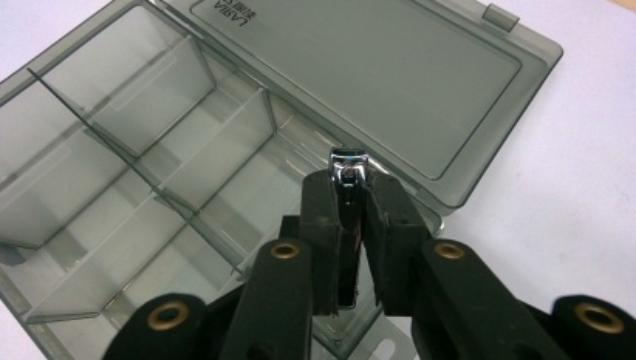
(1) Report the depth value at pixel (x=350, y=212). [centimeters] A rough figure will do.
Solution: Estimated at 9 cm.
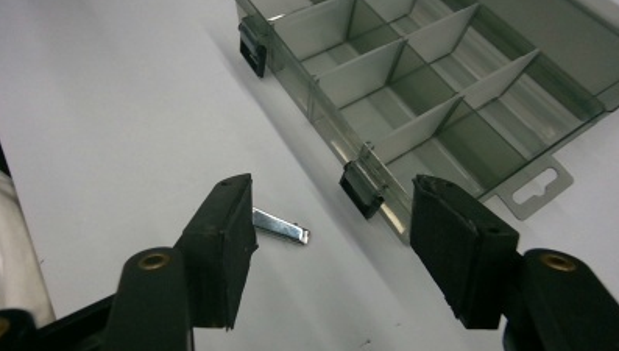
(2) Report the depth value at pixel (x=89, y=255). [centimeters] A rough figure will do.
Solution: Estimated at 17 cm.
